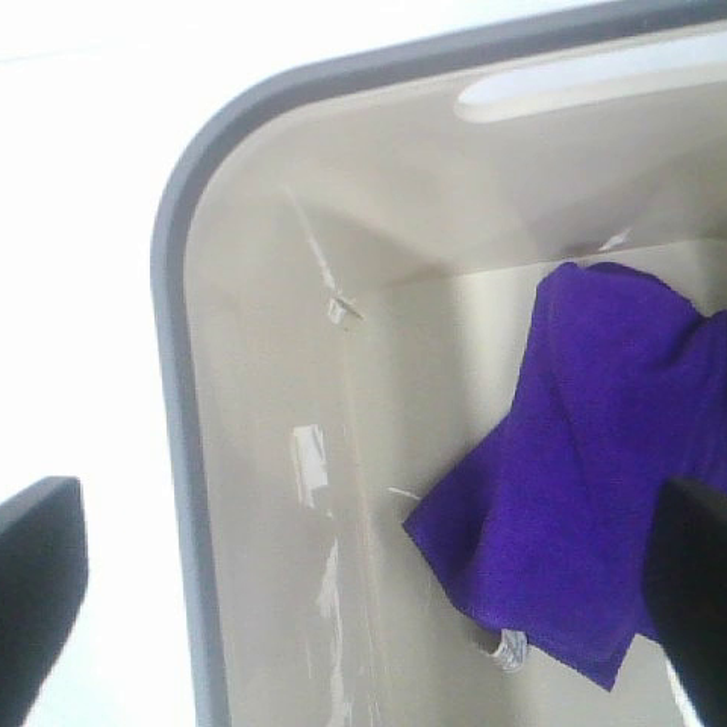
Centering the tool tip on the purple folded towel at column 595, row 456 calls for a sideways translation of 0.10 m right.
The fingertips would draw even with the purple folded towel after a forward move of 0.18 m.
